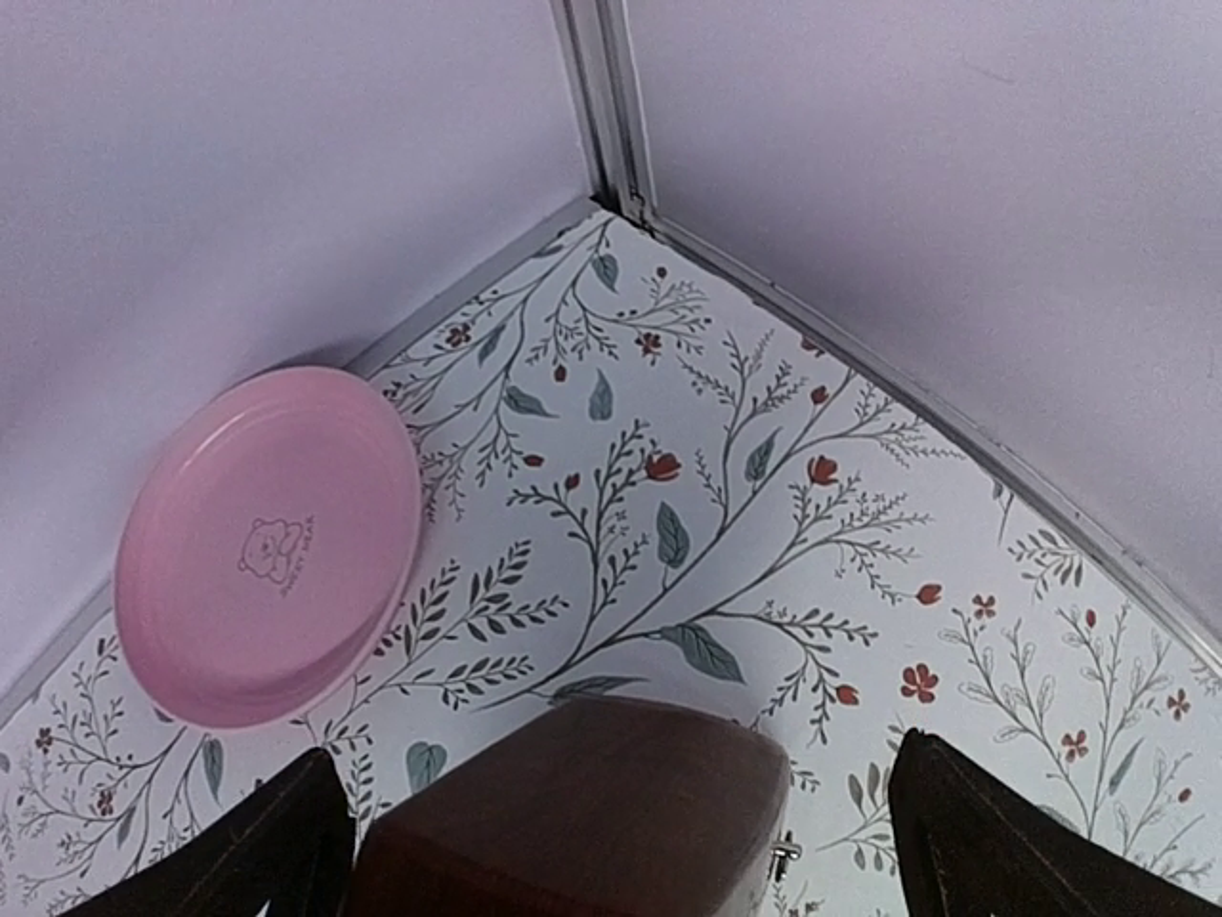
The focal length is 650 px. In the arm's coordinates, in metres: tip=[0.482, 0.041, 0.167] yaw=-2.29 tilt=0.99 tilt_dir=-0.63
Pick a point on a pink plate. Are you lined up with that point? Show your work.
Pink plate: at (270, 535)
Going straight down, the gripper lands at: (682, 797)
Offset right in the image ≈ -0.206 m
Offset up in the image ≈ 0.123 m
Image right, in the arm's axes = (cos(yaw), sin(yaw)) = (cos(-2.29), sin(-2.29)) = (-0.659, -0.752)
Image up, in the arm's axes = (-sin(yaw), cos(yaw)) = (0.752, -0.659)
Move = offset right × image right + offset up × image up = -0.206 × (-0.659, -0.752) + 0.123 × (0.752, -0.659) = (0.228, 0.074) m
New position = tip + move = (0.482, 0.041) + (0.228, 0.074) = (0.710, 0.115) m
Length of the move = √(0.228² + 0.074²) = 0.240 m
Lined up (within 0.02 m)? 0.240 ≥ 0.02, so no
